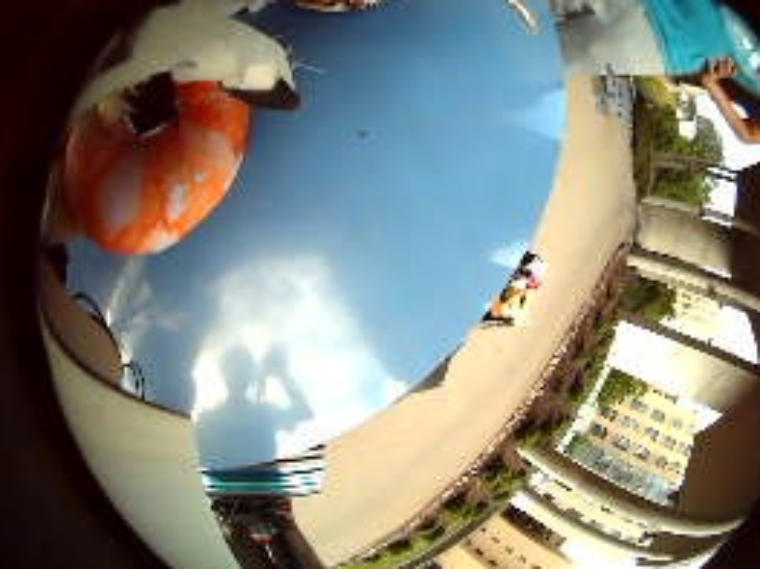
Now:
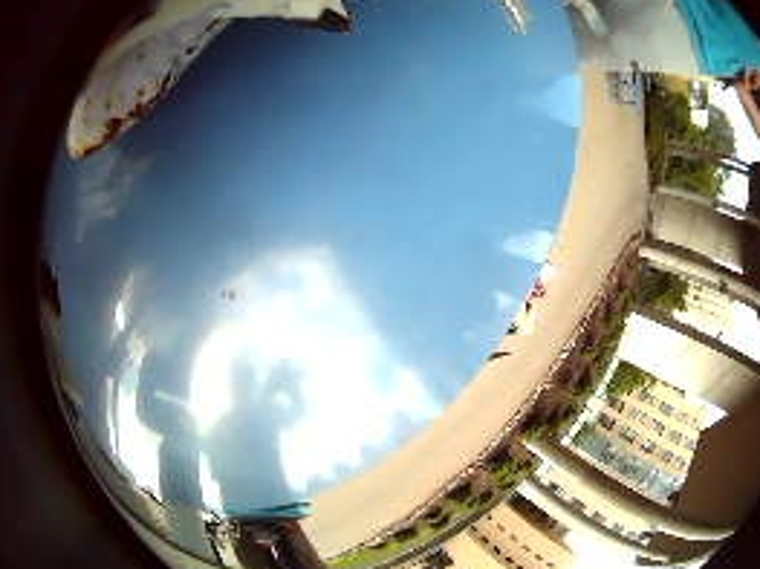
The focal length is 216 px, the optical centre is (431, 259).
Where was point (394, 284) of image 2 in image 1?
[459, 170]
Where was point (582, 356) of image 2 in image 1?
[573, 363]
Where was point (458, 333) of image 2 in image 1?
[491, 236]
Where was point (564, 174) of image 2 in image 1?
[555, 143]
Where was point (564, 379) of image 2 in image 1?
[557, 385]
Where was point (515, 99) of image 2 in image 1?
[522, 84]
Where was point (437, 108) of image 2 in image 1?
[483, 77]
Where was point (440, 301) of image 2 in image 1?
[482, 199]
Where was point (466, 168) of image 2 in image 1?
[497, 115]
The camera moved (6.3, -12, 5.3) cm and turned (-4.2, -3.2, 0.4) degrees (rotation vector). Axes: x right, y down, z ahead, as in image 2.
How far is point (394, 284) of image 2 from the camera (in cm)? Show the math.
Match in image 1: (459, 170)
Lens distortion: small
Corrected for the turn = (459, 170) rotated by (4.2, 3.2, -0.4) degrees = (472, 150)
Disparity in y = 150 − 284 = -134 px
Pixels from centre = 150 − 259 = -109 px
Depth = (focal length × move down − pixels from centre × move ahead) ÷ disparity = (216 × (-12) − (-109) × 5.3) ÷ (-134) = (-2592 − (-577.7)) ÷ (-134) = -2014.3 ÷ (-134) = 15.0 cm
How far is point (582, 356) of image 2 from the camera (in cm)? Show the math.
Match in image 1: (573, 363)
Lens distortion: too large to triangulate
Estimated depth ≈ 397.8 cm
